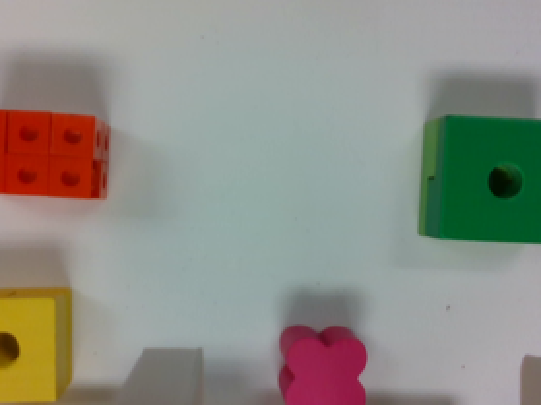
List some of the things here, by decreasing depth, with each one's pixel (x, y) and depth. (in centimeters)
1. green cube block: [481, 177]; 28.7 cm
2. red block: [76, 177]; 27.4 cm
3. red block: [26, 173]; 27.3 cm
4. red block: [72, 134]; 27.3 cm
5. red block: [28, 132]; 27.1 cm

